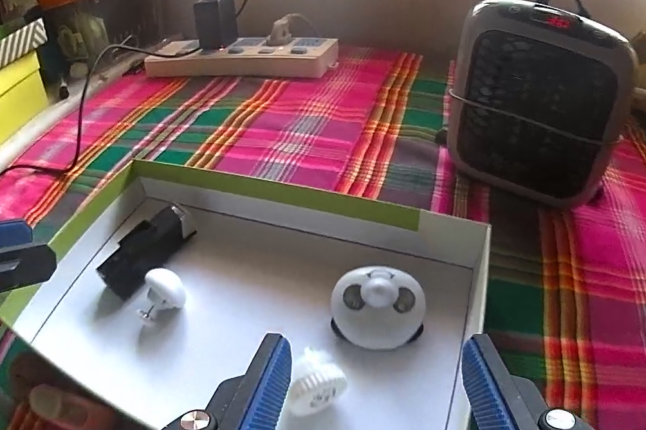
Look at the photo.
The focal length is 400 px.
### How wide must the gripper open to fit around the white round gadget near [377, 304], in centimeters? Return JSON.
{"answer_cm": 4.5}

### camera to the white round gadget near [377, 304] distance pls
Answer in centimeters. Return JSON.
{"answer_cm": 18.2}

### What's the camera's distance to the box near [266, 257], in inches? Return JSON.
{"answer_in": 8.8}

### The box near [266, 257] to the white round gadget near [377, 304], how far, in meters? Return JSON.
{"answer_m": 0.079}

